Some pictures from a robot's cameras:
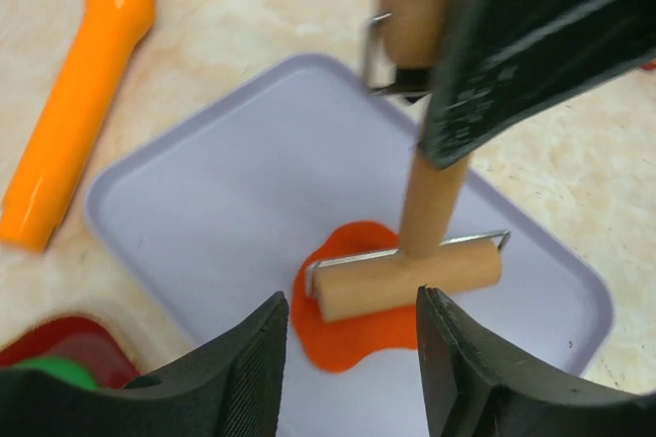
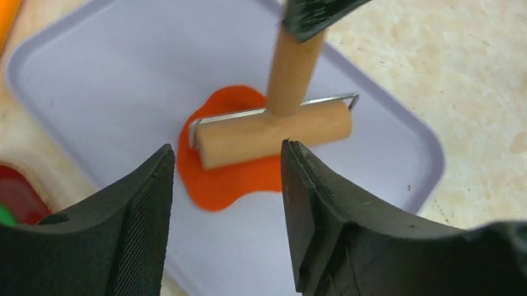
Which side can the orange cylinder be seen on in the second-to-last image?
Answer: Left.
